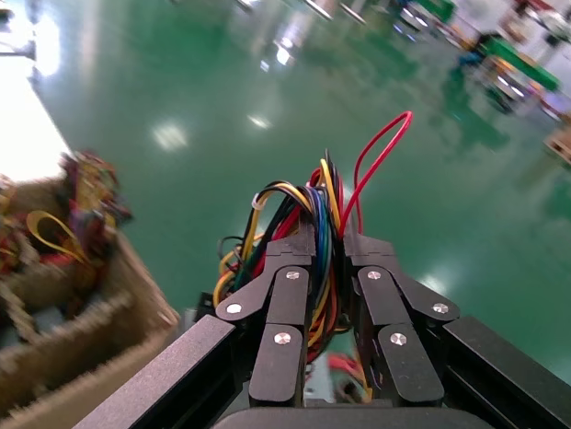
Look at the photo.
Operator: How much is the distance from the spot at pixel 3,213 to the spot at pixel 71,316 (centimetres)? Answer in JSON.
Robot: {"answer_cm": 14.7}
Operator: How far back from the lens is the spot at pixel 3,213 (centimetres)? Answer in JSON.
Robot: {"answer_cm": 43.6}
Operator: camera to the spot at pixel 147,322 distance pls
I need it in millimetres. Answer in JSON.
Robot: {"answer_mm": 460}
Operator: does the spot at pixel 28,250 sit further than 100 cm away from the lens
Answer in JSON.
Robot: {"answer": false}
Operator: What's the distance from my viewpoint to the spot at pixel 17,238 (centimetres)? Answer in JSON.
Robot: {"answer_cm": 43.8}
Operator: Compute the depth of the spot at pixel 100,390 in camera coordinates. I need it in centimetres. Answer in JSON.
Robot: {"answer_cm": 38.8}
